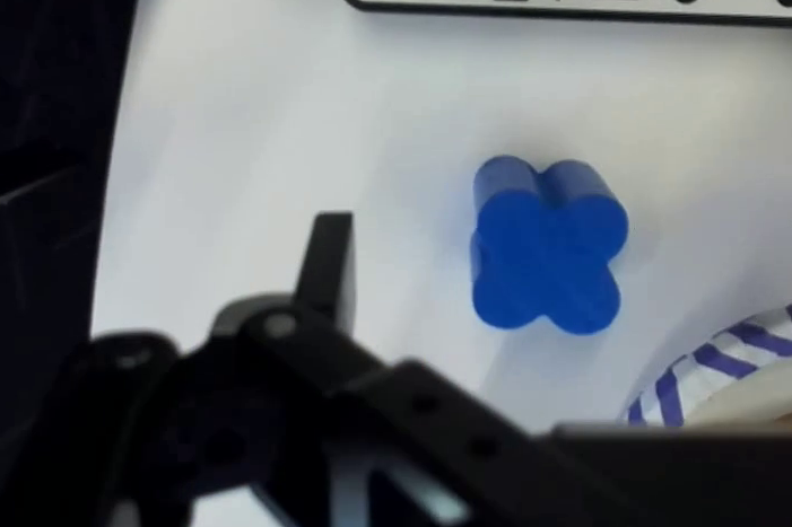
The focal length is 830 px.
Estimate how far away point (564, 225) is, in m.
0.198
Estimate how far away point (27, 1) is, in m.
0.959
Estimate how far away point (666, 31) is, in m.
0.227
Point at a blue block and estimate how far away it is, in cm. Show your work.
Location: (550, 235)
Endpoints: (473, 240), (618, 250)
Size in the image = √((618 - 473)² + (250 - 240)²) = 145 px
Actual size ≈ 3.5 cm
Depth = focal length × actual size / size in the image = 830 × 3.5 / 145 = 20.0 cm
